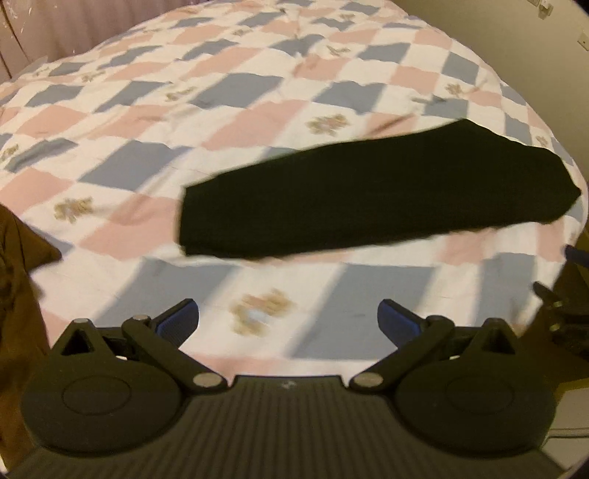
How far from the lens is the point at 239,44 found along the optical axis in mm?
619

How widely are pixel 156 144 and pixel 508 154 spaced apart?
2.462 ft

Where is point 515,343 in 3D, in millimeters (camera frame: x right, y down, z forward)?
(76, 35, 65)

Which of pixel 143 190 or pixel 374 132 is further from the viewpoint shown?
pixel 374 132

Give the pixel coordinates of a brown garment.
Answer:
(22, 251)

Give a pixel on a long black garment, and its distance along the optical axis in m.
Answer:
(375,195), 0.397 m

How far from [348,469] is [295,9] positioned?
3.782ft

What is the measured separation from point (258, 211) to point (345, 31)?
0.758 metres

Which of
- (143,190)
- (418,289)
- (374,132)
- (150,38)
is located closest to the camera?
(418,289)

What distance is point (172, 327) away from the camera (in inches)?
4.19

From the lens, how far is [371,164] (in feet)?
1.390

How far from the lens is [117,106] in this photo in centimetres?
50.3

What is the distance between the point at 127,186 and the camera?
16.01 inches

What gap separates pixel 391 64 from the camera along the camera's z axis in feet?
1.991

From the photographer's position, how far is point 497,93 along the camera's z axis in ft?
2.072

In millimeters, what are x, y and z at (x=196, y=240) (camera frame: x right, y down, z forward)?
(-129, 0, 362)

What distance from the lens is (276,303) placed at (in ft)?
1.114

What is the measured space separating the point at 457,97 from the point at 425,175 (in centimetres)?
41.4

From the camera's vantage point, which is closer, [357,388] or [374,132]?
[357,388]
